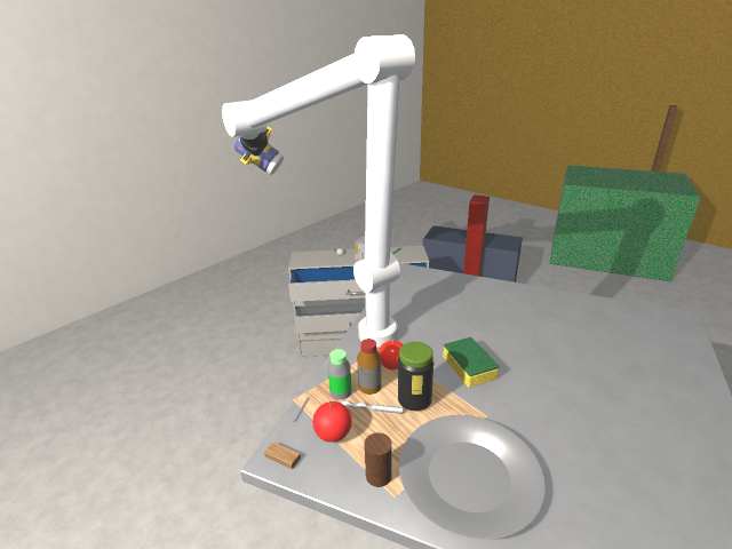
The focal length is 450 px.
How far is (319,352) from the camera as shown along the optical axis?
235.9cm

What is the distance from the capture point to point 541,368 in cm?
93.0

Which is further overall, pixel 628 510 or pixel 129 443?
pixel 129 443

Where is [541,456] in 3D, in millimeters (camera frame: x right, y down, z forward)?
(291, 303, 743)

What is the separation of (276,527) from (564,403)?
3.899 ft

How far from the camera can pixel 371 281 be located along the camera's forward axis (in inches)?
36.26

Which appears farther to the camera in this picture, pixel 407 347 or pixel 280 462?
pixel 407 347

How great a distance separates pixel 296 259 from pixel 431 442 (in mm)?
1547

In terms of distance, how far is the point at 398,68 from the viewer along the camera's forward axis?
28.47 inches

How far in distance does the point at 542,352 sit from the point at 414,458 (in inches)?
16.16

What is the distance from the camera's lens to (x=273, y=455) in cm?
74.5

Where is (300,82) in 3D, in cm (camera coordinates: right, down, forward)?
(-12.2, -35.4, 82.8)

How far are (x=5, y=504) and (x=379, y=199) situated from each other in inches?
74.63

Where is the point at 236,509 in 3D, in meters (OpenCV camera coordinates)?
(-0.473, 0.857, 1.633)

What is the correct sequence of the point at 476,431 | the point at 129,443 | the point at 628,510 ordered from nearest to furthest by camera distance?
the point at 628,510, the point at 476,431, the point at 129,443

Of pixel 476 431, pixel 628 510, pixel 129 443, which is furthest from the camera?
pixel 129 443

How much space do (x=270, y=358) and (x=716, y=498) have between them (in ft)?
6.55

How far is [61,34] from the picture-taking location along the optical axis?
2.27 m

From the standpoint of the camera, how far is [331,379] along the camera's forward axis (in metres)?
0.85

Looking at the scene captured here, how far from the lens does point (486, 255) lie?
267.5cm

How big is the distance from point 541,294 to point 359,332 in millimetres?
511

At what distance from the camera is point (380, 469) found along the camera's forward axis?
683 mm
